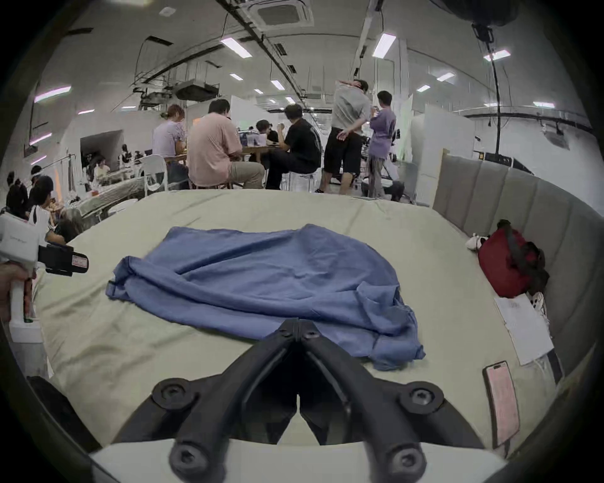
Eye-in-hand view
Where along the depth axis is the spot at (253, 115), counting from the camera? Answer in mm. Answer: 5946 millimeters
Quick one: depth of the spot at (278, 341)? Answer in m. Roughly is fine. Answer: 0.08 meters
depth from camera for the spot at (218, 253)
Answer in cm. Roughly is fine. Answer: 38 centimeters
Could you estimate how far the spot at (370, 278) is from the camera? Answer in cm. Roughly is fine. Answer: 32 centimeters
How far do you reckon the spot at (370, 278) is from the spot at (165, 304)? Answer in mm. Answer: 382 millimeters
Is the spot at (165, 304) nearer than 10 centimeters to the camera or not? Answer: no
